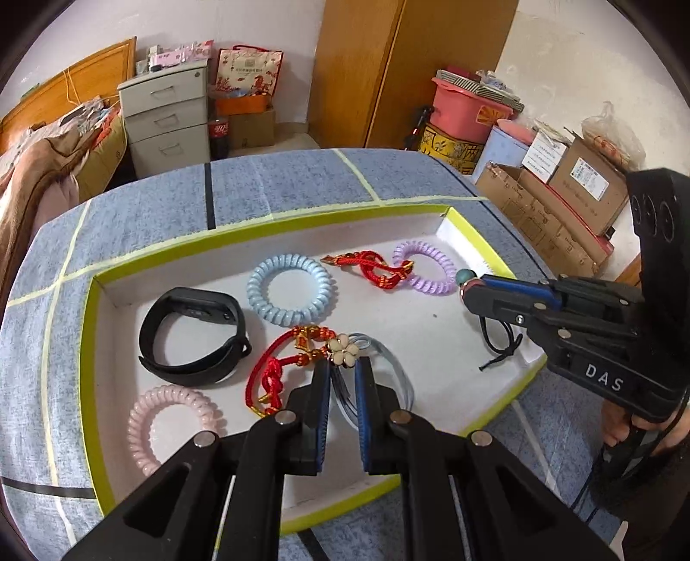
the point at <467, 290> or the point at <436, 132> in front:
the point at <467, 290>
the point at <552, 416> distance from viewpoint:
142 mm
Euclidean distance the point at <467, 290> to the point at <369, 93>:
979 mm
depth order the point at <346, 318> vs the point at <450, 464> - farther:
the point at <346, 318>
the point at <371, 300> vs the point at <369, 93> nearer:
the point at <371, 300>
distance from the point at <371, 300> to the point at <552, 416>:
174 mm
